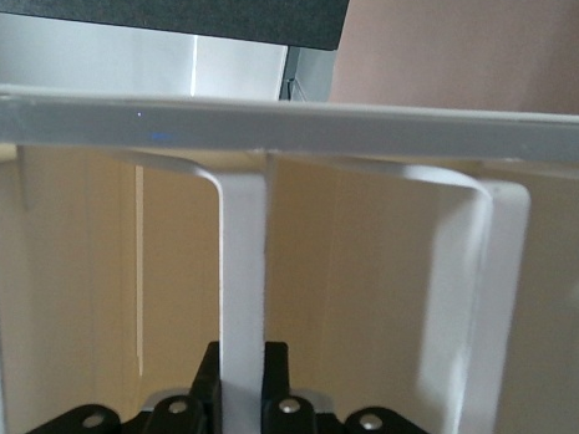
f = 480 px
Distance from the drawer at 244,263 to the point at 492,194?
0.067 m
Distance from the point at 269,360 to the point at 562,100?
0.191 m
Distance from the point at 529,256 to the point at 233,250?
0.105 m
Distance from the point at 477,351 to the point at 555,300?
0.058 m
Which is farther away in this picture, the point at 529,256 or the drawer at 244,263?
the point at 529,256
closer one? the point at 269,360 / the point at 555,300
the point at 269,360
